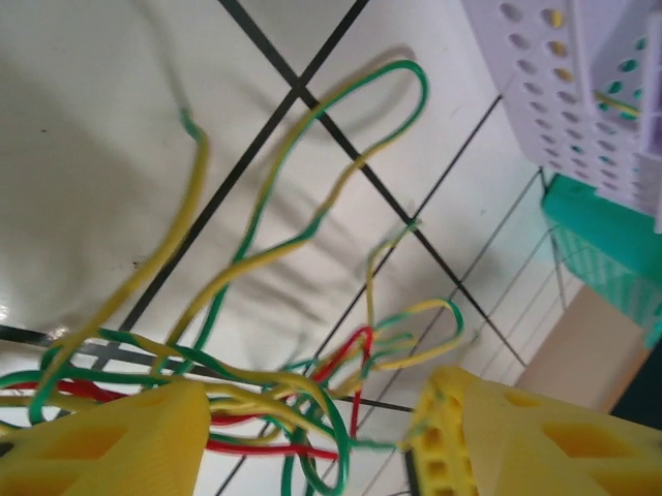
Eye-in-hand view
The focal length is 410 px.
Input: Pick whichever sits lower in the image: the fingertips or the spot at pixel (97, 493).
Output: The spot at pixel (97, 493)
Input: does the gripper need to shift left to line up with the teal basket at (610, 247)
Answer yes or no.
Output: No
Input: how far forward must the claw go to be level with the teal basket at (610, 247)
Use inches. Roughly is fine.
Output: About 7in
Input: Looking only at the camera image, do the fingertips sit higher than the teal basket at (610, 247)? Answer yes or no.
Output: No
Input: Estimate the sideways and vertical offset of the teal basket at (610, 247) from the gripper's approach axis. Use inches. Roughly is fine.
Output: Right: 7in and down: 2in
